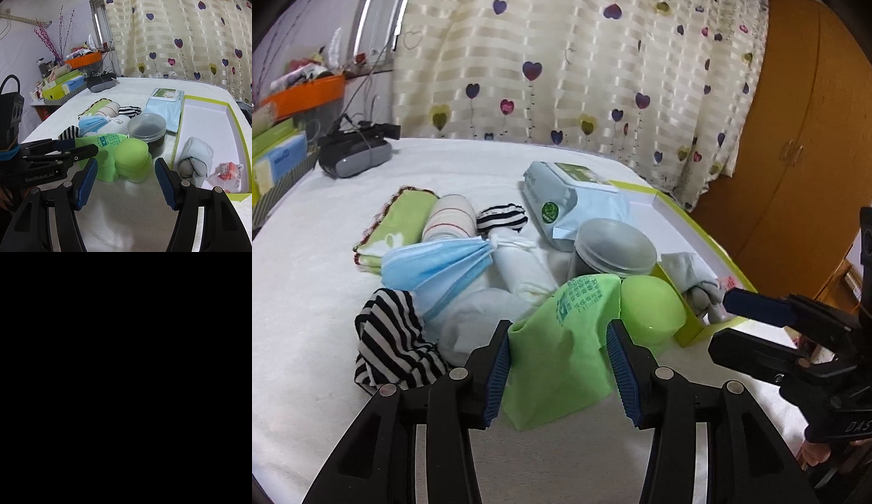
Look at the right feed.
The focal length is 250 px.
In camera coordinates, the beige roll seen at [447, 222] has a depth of 19 cm.
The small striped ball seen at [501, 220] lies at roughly 23 cm from the camera.
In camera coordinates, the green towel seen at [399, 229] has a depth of 18 cm.
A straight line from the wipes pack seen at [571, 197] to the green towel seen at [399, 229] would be 16 cm long.
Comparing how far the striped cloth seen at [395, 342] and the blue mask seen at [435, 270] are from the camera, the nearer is the striped cloth.
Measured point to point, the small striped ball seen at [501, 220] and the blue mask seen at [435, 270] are 9 cm apart.
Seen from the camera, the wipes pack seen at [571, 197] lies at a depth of 24 cm.
